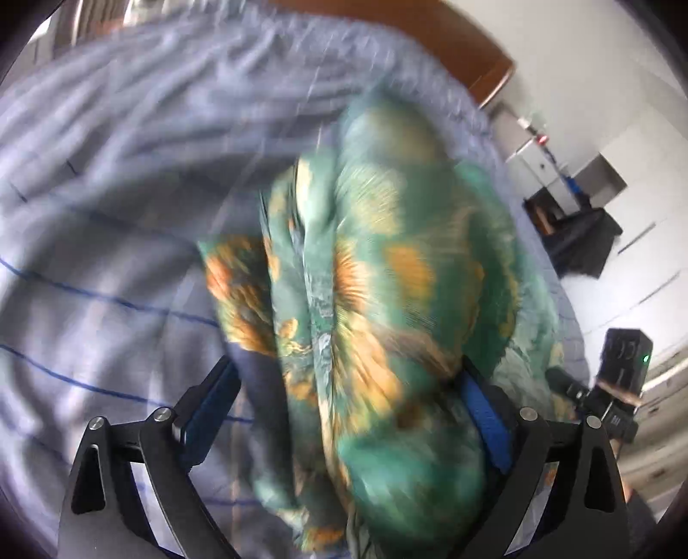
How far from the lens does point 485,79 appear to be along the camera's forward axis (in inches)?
42.61

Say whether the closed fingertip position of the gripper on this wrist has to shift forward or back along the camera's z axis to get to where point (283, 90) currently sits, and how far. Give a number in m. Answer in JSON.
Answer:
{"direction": "forward", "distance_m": 0.133}

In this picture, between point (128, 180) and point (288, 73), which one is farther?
point (288, 73)

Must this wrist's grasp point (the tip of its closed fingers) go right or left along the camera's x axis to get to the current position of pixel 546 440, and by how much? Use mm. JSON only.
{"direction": "right", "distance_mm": 57}

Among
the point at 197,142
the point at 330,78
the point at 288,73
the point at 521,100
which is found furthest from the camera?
the point at 521,100

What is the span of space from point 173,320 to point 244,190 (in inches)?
3.49

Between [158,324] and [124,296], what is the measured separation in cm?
2.2

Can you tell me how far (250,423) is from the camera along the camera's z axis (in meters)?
0.099

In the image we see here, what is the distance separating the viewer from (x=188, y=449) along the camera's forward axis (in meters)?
0.059

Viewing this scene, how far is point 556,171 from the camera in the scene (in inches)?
48.63

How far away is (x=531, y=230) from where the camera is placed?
1.927 ft

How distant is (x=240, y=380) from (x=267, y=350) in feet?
0.060

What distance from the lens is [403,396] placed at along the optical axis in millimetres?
77

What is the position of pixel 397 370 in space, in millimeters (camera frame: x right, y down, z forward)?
(17, 26, 79)

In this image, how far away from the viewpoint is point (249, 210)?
0.143m

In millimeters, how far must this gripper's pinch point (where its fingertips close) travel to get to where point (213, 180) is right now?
125

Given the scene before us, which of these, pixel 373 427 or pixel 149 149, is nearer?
pixel 373 427

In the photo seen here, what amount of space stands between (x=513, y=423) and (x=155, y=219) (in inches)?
6.89

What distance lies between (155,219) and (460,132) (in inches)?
39.98

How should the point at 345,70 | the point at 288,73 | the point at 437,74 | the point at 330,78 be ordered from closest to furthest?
1. the point at 288,73
2. the point at 330,78
3. the point at 345,70
4. the point at 437,74

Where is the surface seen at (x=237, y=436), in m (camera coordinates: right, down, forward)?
(-0.045, 0.064, 0.095)

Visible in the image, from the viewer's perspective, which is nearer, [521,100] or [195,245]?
[195,245]

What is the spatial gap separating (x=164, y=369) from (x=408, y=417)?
0.095m

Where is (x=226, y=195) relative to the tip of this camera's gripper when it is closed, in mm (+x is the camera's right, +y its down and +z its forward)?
(-68, -88, 9)

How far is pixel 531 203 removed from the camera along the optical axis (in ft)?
5.584

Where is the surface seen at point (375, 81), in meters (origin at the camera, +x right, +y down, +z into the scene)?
(0.101, -0.627, 0.636)

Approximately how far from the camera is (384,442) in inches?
2.88
